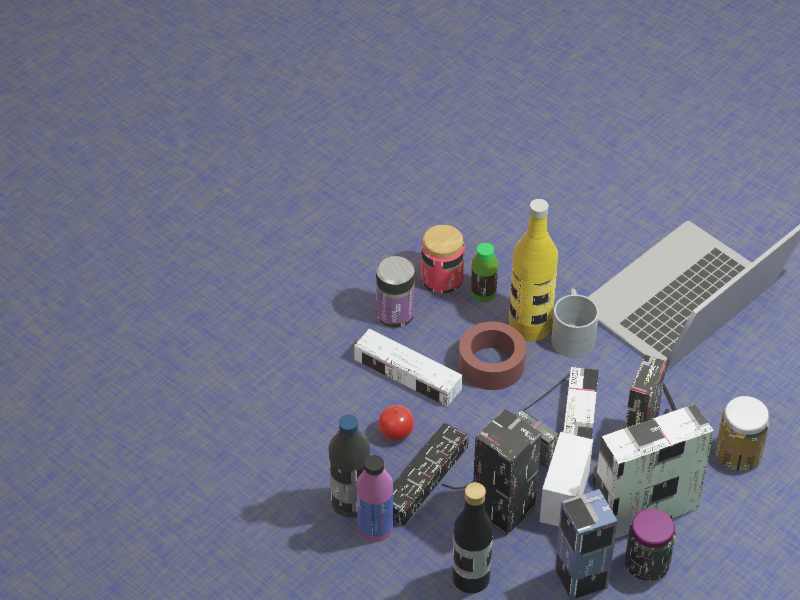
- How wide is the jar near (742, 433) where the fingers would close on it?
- Something like 0.08 m.
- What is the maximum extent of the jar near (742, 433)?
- close to 0.12 m
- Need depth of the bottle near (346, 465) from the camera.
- 3.03 m, roughly.
